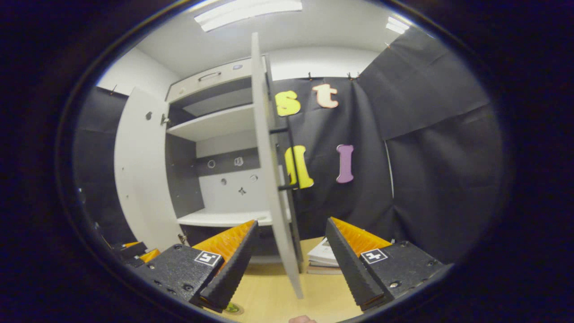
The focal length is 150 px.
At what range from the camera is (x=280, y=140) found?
0.405m

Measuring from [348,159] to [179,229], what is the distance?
1042 millimetres

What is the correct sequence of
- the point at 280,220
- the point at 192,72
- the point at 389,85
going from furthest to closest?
1. the point at 389,85
2. the point at 192,72
3. the point at 280,220

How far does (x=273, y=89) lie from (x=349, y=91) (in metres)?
0.861

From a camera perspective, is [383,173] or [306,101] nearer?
[383,173]

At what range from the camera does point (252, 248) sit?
4.45 inches

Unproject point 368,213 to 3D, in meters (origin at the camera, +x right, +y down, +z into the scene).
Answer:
(0.594, 0.406, 0.882)

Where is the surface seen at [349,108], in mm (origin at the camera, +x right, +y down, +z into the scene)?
(460, -478, 930)

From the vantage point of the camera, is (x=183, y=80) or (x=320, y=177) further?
(x=320, y=177)

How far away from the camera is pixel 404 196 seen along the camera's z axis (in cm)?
71.7

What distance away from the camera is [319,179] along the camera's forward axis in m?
0.888

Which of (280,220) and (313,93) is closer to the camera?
(280,220)

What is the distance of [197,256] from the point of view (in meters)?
0.060

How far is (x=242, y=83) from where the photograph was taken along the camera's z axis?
0.491m

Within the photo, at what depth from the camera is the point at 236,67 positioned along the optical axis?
45.0 cm

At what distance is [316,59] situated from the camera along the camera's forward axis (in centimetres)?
109.1

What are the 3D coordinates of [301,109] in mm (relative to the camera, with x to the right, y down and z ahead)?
(97, -449, 954)

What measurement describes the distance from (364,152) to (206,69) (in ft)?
3.609

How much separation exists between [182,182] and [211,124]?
0.335 metres

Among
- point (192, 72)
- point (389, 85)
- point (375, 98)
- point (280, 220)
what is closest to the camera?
point (280, 220)

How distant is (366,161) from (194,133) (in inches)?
40.95

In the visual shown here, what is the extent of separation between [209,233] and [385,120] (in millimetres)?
1377

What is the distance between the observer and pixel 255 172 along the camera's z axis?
26.35 inches
